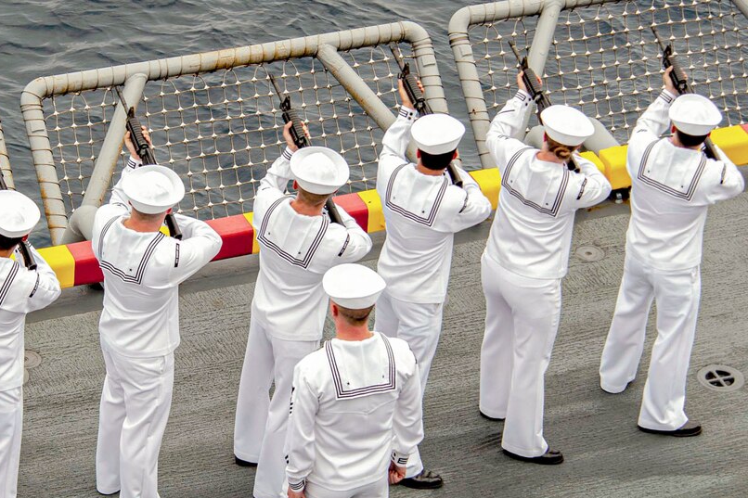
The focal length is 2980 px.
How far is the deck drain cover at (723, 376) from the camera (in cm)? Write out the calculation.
Edge pixels: (697, 375), (744, 381)
Actual size ~ 25.6 cm
Apparent size = sqrt((744 - 697)**2 + (381 - 375)**2) = 47 px
Distance = focal length * actual size / apparent size = 2980 * 25.6 / 47 = 1623.1 cm
